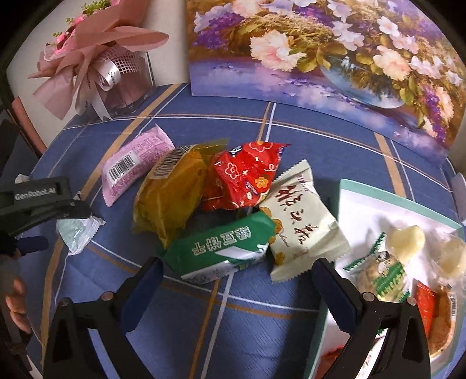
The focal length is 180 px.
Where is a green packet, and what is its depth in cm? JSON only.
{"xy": [221, 248], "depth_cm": 10.6}
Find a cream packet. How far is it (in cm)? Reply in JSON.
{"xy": [303, 222], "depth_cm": 12.4}
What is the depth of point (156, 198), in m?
0.126
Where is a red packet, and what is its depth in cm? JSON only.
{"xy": [245, 175], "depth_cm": 13.0}
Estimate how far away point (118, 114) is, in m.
0.278
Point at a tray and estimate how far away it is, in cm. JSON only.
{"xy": [349, 187], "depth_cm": 14.3}
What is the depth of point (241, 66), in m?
0.224
